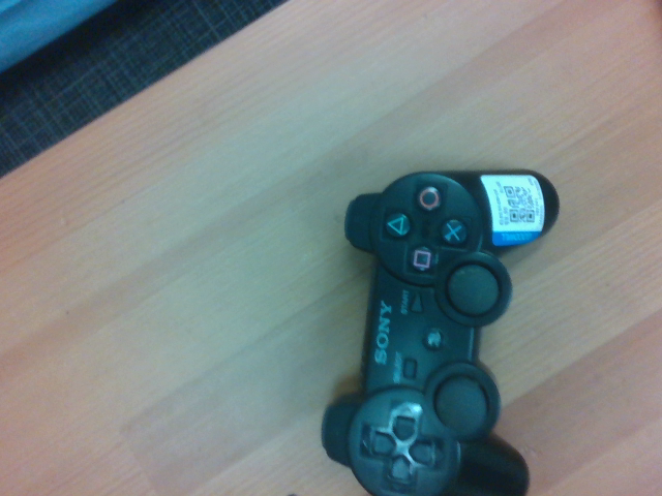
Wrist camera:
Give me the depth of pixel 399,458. 23.9cm or so.
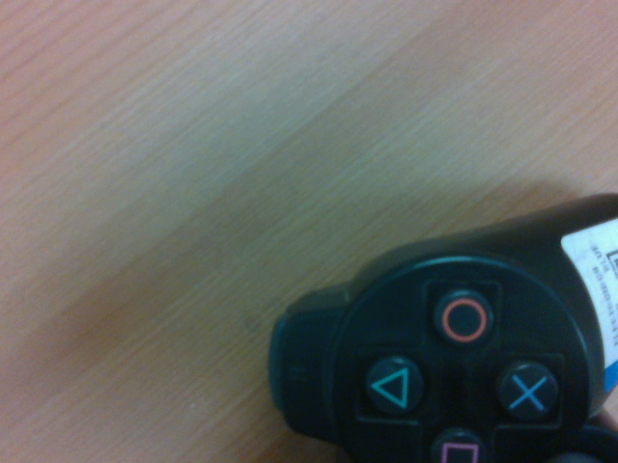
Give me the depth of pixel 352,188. 13.6cm or so.
